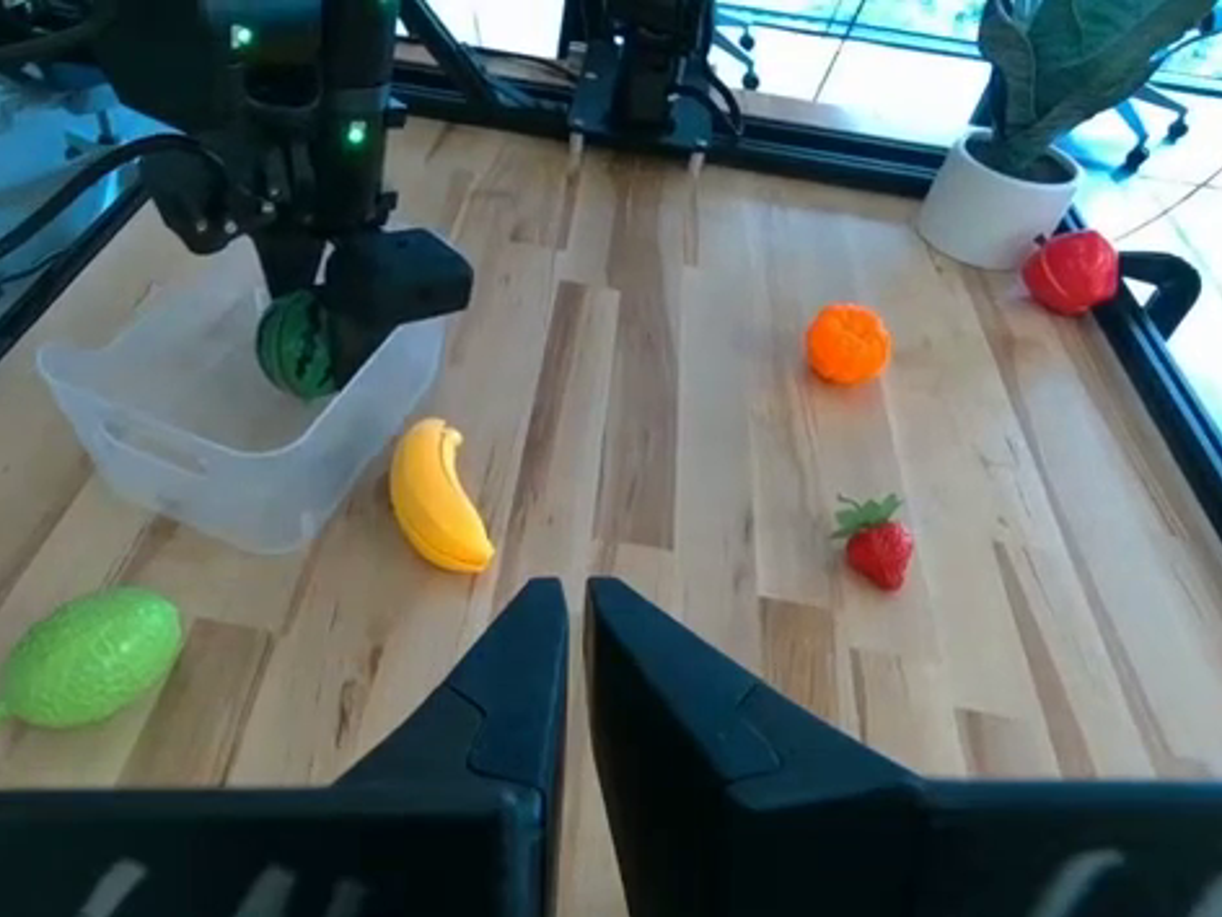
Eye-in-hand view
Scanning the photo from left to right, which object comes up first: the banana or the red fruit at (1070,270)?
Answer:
the banana
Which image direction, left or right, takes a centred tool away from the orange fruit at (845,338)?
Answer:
left
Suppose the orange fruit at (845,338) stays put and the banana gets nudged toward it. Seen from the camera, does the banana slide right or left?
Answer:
right
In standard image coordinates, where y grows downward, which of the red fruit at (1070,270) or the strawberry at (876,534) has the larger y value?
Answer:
the strawberry
